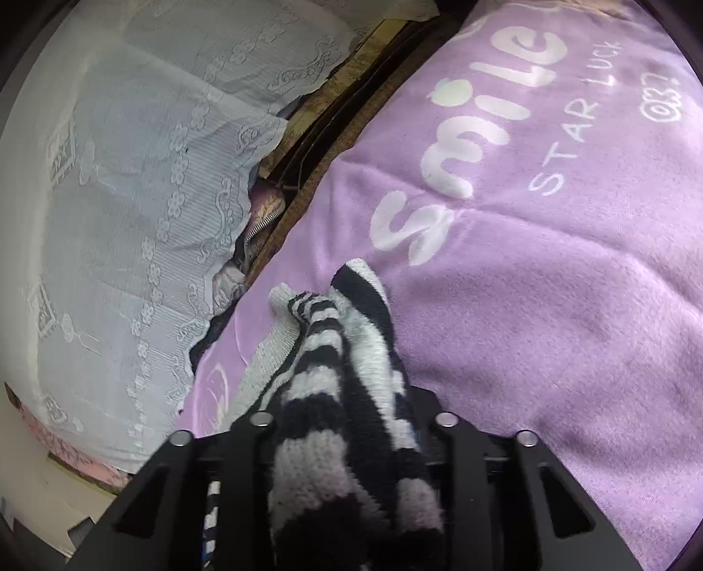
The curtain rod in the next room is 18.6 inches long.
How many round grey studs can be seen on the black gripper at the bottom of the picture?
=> There are four round grey studs on the gripper.
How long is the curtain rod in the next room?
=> 18.6 inches
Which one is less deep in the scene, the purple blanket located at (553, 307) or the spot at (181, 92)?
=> purple blanket located at (553, 307)
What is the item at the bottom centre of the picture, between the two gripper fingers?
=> A striped knit cloth
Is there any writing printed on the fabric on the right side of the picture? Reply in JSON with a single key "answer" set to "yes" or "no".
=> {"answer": "yes"}
